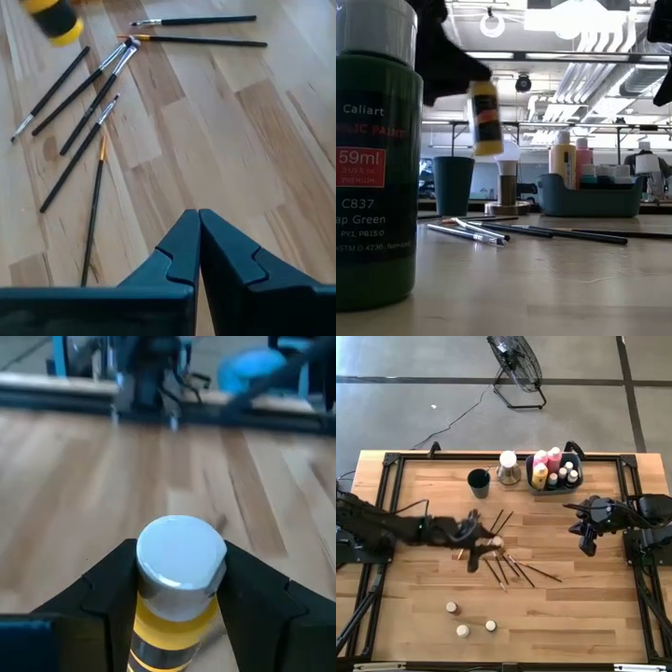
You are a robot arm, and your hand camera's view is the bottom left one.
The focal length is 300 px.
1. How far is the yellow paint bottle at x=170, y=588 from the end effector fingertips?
2.9 centimeters.
